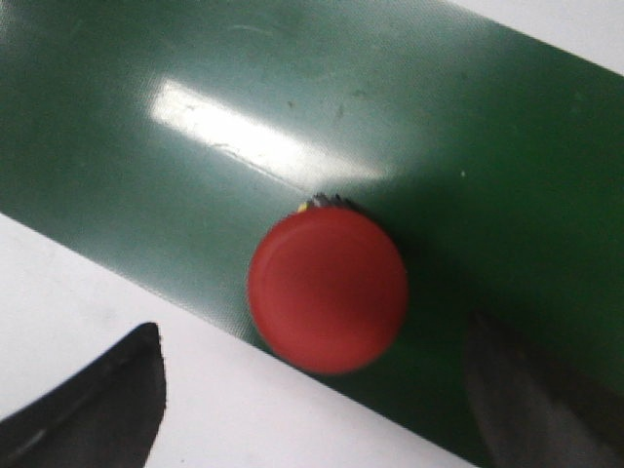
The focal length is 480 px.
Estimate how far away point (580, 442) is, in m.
0.070
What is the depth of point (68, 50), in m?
0.194
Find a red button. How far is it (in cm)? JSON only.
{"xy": [328, 285], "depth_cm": 12.9}
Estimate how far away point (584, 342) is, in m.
0.176
